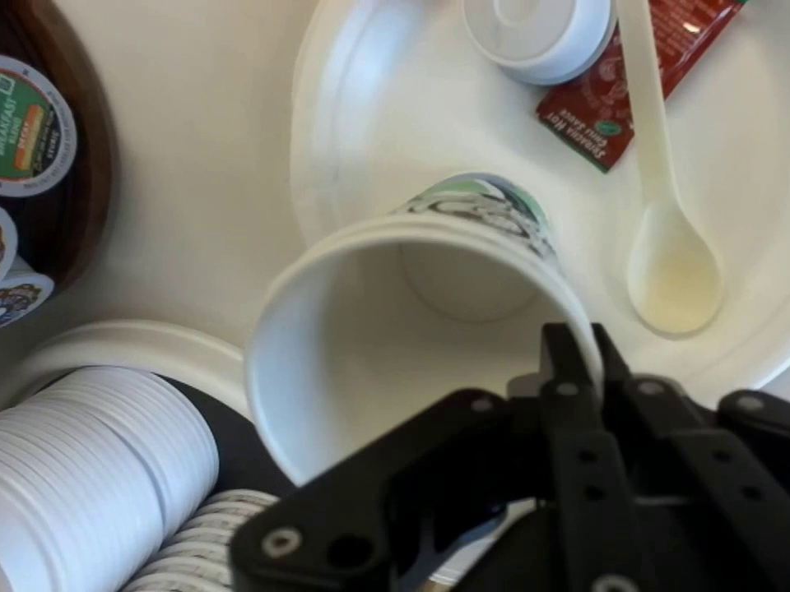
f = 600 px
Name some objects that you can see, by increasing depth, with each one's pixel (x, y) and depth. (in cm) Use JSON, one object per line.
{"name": "white creamer cup", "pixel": [383, 318], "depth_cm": 20.9}
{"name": "red sauce packet", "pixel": [590, 113], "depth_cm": 23.0}
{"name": "white plastic spoon", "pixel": [675, 281], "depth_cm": 24.3}

